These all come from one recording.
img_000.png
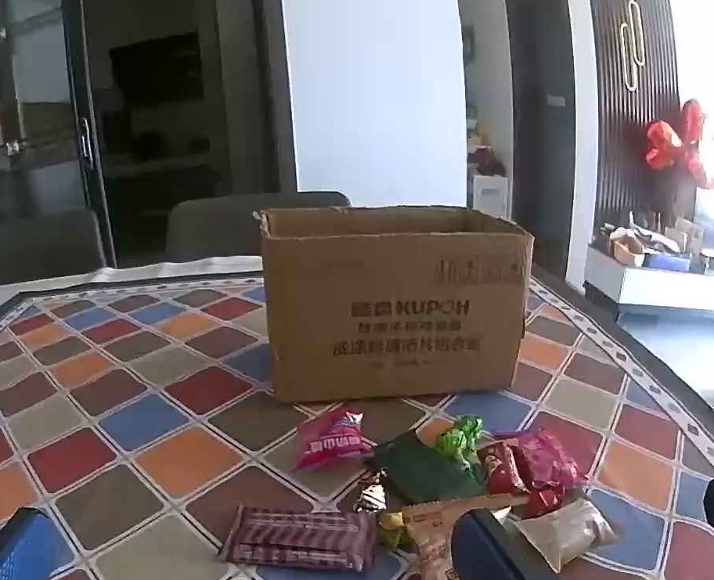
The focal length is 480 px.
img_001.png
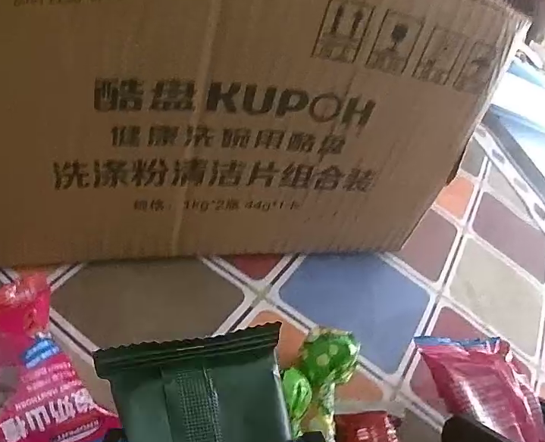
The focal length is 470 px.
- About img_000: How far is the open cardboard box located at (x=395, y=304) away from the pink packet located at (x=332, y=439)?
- Approx. 12.3 centimetres.
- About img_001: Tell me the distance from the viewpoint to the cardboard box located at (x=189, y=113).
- Approx. 15.7 centimetres.
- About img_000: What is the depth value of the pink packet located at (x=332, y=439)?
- Approx. 32.7 centimetres.
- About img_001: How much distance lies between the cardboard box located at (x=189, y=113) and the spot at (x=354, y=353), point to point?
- Approx. 10.9 centimetres.
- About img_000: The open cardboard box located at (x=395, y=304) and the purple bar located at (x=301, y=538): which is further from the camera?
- The open cardboard box.
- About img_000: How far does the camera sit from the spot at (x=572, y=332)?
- Approx. 58.6 centimetres.
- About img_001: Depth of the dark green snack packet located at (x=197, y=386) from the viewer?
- Approx. 10.9 centimetres.
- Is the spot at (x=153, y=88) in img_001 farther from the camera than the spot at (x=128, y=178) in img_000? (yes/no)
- No.
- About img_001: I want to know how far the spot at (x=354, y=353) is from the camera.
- Approx. 17.6 centimetres.
